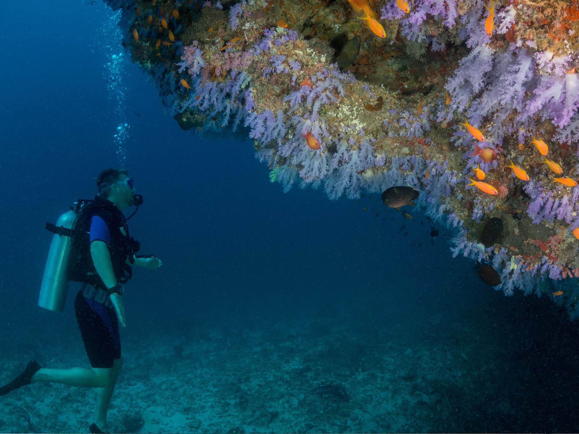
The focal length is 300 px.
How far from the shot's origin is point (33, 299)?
25988 mm

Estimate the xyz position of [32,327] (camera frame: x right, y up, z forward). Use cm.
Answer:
(-1517, -650, 1760)

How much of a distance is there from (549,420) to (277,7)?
9.73 metres

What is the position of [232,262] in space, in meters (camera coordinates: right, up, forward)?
(-10.79, -8.51, 56.45)

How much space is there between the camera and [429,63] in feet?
11.6

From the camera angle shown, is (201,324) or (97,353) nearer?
(97,353)

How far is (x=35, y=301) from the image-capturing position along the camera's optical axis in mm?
25865

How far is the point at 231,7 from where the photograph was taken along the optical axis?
10.8ft

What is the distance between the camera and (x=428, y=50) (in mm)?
3410

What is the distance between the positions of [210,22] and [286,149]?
66.2 inches

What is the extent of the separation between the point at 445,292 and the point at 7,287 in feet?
153

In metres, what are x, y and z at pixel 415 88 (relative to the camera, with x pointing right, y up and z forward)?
(1.61, 1.64, 3.85)

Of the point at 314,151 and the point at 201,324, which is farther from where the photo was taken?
the point at 201,324

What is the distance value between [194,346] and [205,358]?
5.73 feet

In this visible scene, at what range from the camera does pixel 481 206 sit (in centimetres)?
385

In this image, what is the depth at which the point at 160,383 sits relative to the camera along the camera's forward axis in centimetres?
1090

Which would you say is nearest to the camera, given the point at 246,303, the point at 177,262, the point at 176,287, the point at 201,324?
the point at 201,324

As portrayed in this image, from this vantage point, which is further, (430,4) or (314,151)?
(314,151)

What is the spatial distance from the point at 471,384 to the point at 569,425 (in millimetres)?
2098

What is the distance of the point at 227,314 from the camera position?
19.7m

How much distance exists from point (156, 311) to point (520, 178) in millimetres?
21676

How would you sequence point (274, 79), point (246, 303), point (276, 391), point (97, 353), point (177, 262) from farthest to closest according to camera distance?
point (177, 262) > point (246, 303) > point (276, 391) > point (97, 353) > point (274, 79)

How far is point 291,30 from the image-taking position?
3.22 m
